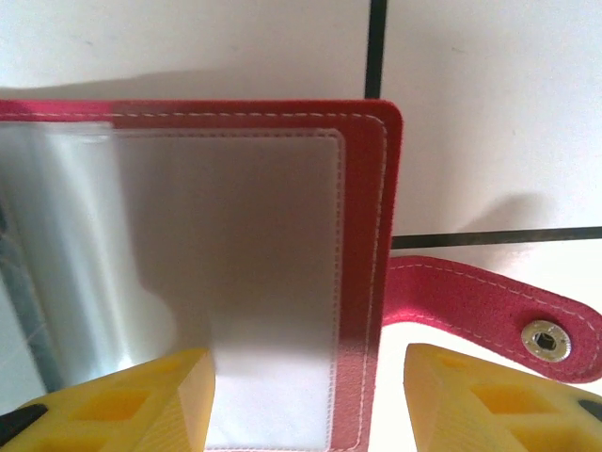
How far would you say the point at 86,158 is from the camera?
80mm

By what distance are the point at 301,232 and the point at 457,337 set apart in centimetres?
6.6

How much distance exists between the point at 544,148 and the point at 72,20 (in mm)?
113

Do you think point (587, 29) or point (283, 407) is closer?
point (587, 29)

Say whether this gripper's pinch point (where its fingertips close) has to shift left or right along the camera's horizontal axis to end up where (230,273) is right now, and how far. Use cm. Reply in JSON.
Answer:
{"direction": "left", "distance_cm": 1.9}

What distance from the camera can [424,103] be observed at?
0.088 meters

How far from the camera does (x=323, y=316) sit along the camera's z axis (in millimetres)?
96

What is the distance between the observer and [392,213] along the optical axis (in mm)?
86

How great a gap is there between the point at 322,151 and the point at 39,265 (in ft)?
0.246

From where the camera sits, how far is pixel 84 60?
2.99 inches

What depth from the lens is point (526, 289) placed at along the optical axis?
0.098 m

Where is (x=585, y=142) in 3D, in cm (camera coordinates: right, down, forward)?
(7.5, -2.3, 9.7)

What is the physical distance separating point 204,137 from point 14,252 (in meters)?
0.055

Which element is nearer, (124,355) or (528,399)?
(528,399)

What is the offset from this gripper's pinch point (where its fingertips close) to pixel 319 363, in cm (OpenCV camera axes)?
(0.3, 0.3, 0.9)

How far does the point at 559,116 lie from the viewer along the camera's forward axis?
0.094 meters

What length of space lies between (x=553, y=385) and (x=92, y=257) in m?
0.102

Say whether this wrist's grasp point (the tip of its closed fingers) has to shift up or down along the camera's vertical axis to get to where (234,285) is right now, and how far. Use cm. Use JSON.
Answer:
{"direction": "up", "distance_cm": 2.0}

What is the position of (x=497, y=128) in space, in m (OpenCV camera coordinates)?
(0.049, -0.026, 0.093)

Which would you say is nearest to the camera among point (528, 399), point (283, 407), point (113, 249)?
point (528, 399)

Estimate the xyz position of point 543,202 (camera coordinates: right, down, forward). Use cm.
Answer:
(6.8, -0.8, 10.3)

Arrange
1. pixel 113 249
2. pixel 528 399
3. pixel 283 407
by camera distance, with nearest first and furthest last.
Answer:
pixel 528 399
pixel 113 249
pixel 283 407

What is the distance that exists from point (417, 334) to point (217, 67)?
3.67 inches

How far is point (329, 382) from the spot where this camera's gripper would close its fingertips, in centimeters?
1.6

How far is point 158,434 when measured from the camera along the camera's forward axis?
0.061 metres

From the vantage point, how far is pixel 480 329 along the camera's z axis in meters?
0.105

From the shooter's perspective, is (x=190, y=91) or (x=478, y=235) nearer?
(x=190, y=91)
